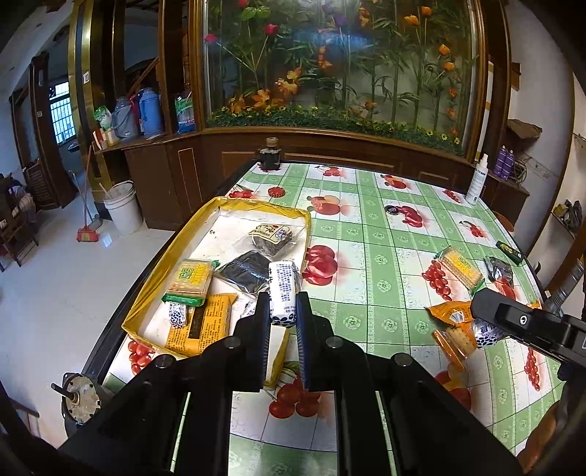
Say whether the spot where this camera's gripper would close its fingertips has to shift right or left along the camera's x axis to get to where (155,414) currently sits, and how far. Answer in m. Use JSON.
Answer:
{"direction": "left", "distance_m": 0.035}

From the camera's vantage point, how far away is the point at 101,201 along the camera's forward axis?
1.713 metres

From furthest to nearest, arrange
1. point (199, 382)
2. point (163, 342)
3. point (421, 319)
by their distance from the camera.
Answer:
1. point (421, 319)
2. point (163, 342)
3. point (199, 382)

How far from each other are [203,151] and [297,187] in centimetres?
109.1

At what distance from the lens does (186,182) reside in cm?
144.7

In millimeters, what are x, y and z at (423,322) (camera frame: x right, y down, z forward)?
(199, 115, 255)

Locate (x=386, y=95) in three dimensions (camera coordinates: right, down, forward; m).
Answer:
(0.632, -0.871, 1.040)

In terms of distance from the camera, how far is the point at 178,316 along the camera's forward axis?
0.763 ft

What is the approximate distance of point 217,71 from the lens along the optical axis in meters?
1.103

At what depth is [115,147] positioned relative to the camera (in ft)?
4.152

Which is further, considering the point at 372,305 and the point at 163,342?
the point at 372,305

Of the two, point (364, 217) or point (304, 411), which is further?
point (364, 217)

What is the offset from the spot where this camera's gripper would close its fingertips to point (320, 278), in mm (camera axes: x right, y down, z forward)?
(57, 22, 197)

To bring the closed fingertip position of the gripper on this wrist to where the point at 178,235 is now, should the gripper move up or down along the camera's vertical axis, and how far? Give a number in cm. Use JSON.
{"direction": "up", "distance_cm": 4.2}

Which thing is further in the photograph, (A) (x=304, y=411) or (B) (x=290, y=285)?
(A) (x=304, y=411)

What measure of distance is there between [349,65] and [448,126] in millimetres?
748

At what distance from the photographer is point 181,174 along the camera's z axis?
54.87 inches

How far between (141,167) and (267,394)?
1656 mm

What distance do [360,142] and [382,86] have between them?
409 mm

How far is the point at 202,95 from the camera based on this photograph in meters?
1.163

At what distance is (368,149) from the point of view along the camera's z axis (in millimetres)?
1192

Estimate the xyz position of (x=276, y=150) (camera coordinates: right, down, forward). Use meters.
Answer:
(-0.015, -0.266, 0.633)

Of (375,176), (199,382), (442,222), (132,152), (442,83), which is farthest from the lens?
(132,152)

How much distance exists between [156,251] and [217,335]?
4.982 feet

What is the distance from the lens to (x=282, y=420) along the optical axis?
6.85 inches

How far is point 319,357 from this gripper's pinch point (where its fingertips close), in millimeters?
60

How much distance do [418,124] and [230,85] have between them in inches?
47.68
